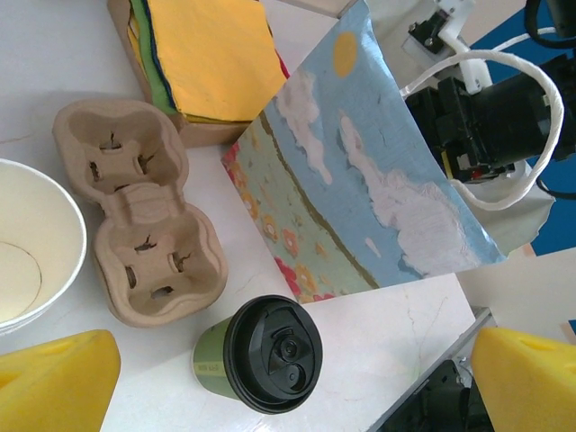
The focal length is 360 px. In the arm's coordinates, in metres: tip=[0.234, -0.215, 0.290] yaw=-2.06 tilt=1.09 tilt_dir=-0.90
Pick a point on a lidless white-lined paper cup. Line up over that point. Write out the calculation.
Lidless white-lined paper cup: pixel (27, 243)
Where the gripper would land: (93, 387)
Error right in the picture ≈ -0.075 m
Error up in the picture ≈ 0.090 m
Picture right, in the arm's axes = (cos(yaw), sin(yaw)) = (cos(-2.06), sin(-2.06)) = (-0.470, -0.883)
Picture up, in the arm's axes = (-sin(yaw), cos(yaw)) = (0.883, -0.470)
Move = error right · picture right + error up · picture up = -0.075 · (-0.470, -0.883) + 0.090 · (0.883, -0.470) = (0.115, 0.024) m
New position = tip + move = (0.234, -0.215) + (0.115, 0.024) = (0.349, -0.191) m
Distance to move = √(0.115² + 0.024²) = 0.117 m
Lined up before moving (within 0.02 m)? 0.117 ≥ 0.02, so no
